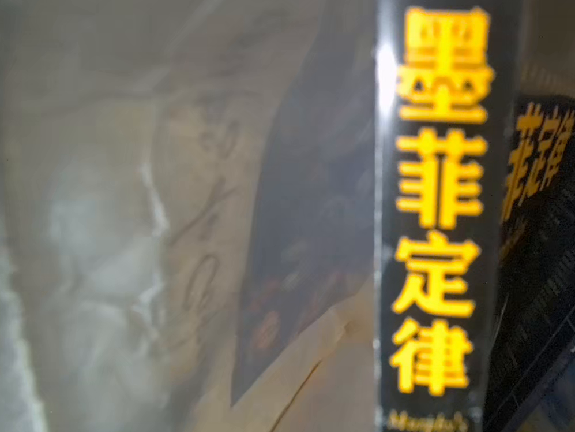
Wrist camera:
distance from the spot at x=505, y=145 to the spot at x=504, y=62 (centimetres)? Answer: 0.9cm
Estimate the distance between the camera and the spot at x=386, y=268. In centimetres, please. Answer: 4.8cm
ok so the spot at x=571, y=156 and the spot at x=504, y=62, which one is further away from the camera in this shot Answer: the spot at x=571, y=156
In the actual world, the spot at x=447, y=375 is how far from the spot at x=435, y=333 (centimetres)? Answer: 0.6cm
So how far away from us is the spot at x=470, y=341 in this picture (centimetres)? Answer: 4.6cm
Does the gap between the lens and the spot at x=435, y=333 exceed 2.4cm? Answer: yes
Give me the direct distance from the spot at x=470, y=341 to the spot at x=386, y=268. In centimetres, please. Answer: 1.5cm
